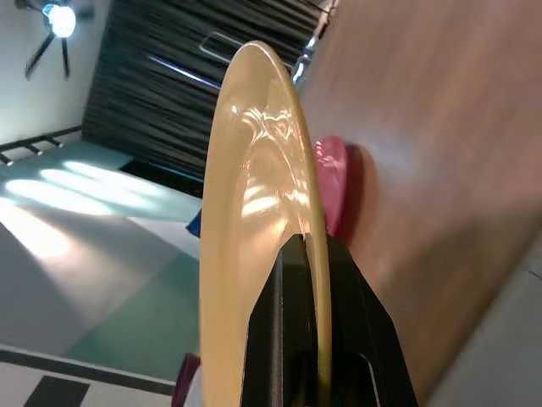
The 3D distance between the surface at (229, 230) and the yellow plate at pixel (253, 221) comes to 3.1 cm.
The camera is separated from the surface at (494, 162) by 18.2 cm.
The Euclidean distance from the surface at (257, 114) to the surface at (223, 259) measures 9.0 cm.
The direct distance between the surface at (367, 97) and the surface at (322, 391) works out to 38.6 cm.
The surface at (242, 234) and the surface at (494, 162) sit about 14.1 cm from each other.
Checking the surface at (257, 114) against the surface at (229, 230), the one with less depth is the surface at (257, 114).
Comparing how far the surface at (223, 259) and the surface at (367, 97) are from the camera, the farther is the surface at (367, 97).
